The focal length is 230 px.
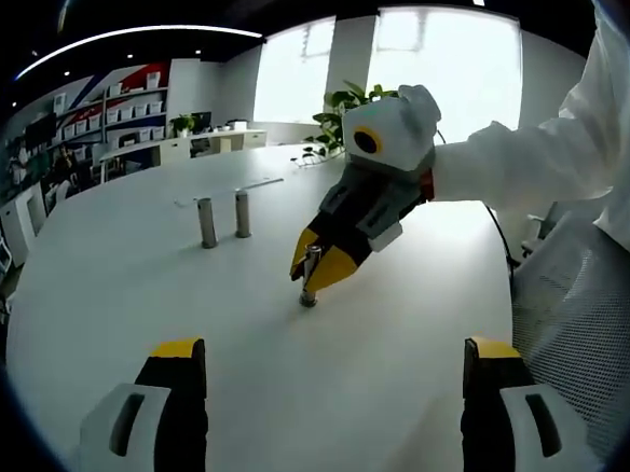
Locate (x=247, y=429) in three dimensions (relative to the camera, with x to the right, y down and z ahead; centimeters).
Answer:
(-4.8, 12.7, 10.6)

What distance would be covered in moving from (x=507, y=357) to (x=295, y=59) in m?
4.05

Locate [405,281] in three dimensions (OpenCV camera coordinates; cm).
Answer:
(11.0, 5.6, 26.0)

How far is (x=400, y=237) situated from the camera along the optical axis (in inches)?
14.35

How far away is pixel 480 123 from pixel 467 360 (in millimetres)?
2470

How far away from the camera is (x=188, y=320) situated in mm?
182

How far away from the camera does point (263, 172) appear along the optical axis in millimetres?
669

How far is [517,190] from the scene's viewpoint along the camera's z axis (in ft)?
0.57

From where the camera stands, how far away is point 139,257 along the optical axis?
0.833 ft

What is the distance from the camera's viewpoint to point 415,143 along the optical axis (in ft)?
0.51

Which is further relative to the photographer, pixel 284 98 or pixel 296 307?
pixel 284 98

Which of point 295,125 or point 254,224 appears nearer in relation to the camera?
point 254,224

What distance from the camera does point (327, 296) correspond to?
232 mm

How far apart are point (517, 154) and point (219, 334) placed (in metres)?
0.35

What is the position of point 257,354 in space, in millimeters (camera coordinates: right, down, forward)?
(-48, 95, 164)

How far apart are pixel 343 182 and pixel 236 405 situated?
218mm

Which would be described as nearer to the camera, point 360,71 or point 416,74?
point 416,74

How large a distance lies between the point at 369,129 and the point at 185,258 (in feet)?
0.86

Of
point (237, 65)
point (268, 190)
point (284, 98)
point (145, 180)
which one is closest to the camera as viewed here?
point (268, 190)

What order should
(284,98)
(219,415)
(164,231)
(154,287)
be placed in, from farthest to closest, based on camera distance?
(284,98)
(164,231)
(154,287)
(219,415)

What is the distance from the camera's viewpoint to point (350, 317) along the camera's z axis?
0.21m

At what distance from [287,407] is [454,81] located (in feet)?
8.80

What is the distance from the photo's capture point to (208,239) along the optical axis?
0.29 meters
